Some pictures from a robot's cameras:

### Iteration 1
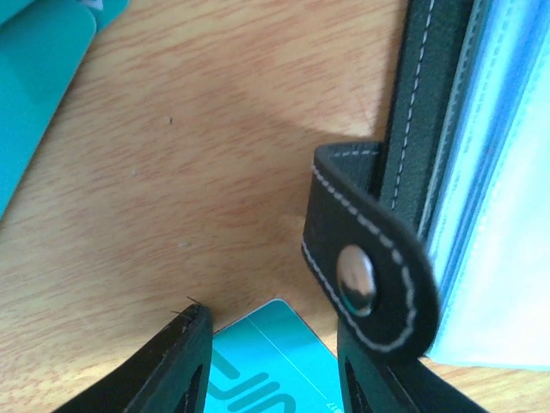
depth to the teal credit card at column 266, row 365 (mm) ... 104
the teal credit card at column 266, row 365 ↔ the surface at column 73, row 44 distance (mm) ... 98

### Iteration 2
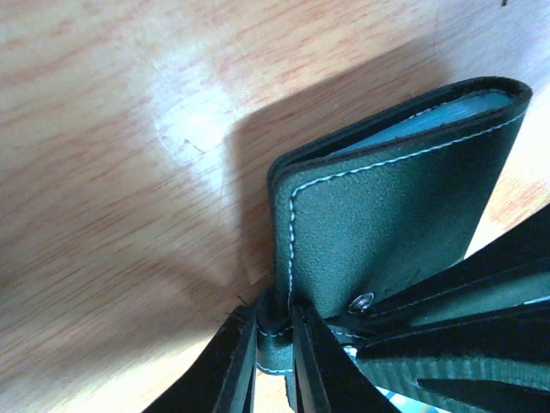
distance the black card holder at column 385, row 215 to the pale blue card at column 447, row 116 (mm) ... 30
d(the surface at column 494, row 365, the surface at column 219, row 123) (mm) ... 73
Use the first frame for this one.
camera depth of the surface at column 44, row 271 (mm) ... 87
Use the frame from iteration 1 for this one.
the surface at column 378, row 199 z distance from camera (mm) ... 78
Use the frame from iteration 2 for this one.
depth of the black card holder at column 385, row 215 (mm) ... 79
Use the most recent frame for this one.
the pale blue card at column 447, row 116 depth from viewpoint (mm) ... 83
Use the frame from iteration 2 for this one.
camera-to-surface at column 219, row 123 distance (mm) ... 61
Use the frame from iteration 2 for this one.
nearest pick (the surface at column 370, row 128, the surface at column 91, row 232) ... surface at column 91, row 232
